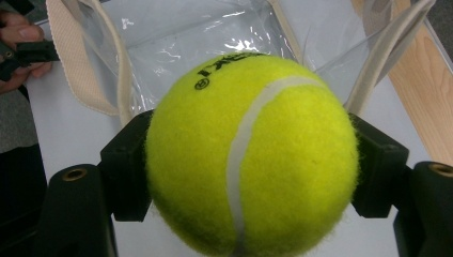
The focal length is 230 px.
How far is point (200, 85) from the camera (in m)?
0.067
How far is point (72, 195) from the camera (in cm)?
6.2
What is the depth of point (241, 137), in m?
0.058
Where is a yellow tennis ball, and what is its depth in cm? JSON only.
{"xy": [252, 165], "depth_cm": 5.7}
